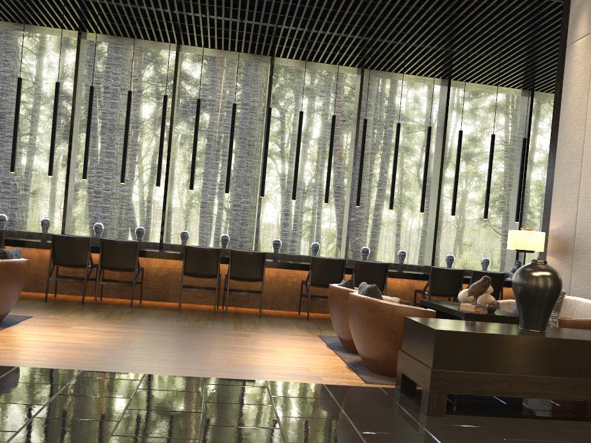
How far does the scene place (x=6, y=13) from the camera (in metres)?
8.50

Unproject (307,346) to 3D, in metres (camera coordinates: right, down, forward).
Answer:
(0.11, 1.18, 5.29)

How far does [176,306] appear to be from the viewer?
7.42 meters

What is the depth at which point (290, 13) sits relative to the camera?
7749mm

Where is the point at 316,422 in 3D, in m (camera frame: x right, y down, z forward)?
(0.11, 1.08, 2.99)

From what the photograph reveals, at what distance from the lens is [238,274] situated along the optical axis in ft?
23.6

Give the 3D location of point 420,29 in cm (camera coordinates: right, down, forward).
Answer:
(165, -253, 763)

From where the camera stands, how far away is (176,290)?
25.5ft

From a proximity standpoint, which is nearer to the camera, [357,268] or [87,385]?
[87,385]

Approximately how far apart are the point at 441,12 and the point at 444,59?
5.94 feet

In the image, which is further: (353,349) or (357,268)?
(357,268)

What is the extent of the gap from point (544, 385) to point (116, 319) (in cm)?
423

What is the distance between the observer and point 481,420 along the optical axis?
3.30 meters

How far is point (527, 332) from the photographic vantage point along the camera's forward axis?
359 centimetres

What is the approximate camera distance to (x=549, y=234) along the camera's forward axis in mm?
6268

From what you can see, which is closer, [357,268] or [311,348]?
[311,348]

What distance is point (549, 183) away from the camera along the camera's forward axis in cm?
635

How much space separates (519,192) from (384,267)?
2.67m

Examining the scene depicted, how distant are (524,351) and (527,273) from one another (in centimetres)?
54

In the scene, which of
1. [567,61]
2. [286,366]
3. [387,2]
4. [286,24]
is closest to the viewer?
[286,366]

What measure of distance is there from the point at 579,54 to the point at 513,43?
1863 mm

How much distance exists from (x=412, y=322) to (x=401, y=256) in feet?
19.4

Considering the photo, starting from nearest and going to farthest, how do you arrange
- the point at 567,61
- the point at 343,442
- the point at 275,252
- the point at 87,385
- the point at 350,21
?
the point at 343,442, the point at 87,385, the point at 567,61, the point at 350,21, the point at 275,252
